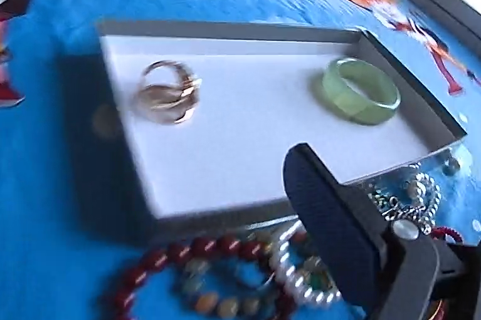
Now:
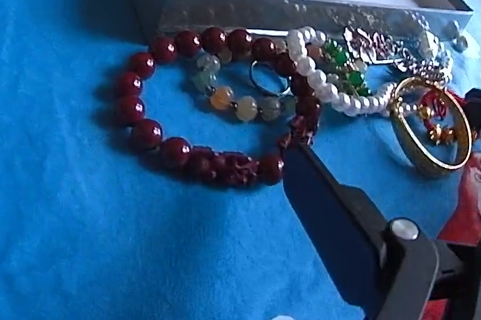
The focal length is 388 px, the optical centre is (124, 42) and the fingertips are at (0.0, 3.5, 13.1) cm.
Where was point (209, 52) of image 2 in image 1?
[197, 257]
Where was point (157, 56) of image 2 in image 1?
[148, 268]
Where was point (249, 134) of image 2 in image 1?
out of view
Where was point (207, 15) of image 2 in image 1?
[197, 226]
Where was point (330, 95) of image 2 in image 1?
[303, 298]
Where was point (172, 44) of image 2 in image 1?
[164, 254]
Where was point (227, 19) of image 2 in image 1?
[215, 227]
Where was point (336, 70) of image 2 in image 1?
[313, 268]
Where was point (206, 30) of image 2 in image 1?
[195, 240]
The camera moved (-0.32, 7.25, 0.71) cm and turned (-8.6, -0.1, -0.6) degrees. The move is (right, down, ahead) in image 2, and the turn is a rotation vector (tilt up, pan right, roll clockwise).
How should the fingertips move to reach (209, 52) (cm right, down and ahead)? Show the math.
Match in image 1: (197, 257)
Lens distortion: too large to triangulate
Depth ≈ 16.6 cm
Right of the camera = (x - centre x) · depth / focal length = (209 - 124) · 16.6 / 388 = 3.6 cm
Down from the camera = (y - centre y) · depth / focal length = (52 - 42) · 16.6 / 388 = 0.4 cm
From the fingertips = (right, down, depth) - fingertips = (3.6, 0.4, 16.6) - (0.0, 3.5, 13.1) = (3.6, -3.1, 3.5) cm
Would the fingertips close on that exact spot? no
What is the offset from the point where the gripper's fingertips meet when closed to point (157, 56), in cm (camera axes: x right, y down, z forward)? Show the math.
Match in image 1: (148, 268)
Lens distortion: too large to triangulate
Depth ≈ 15.9 cm
Right of the camera = (x - centre x) · depth / focal length = (157 - 124) · 15.9 / 388 = 1.4 cm
Down from the camera = (y - centre y) · depth / focal length = (56 - 42) · 15.9 / 388 = 0.6 cm
From the fingertips = (right, down, depth) - fingertips = (1.4, 0.6, 15.9) - (0.0, 3.5, 13.1) = (1.4, -2.9, 2.8) cm
Would the fingertips close on that exact spot? no
